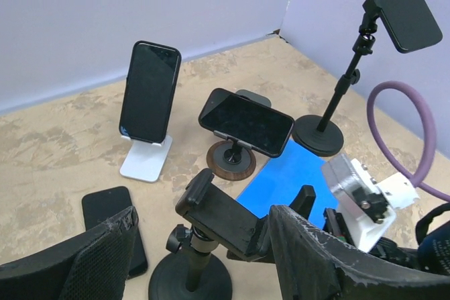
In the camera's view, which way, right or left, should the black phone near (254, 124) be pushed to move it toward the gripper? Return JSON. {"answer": "left"}
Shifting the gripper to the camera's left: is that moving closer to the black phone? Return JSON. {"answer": "no"}
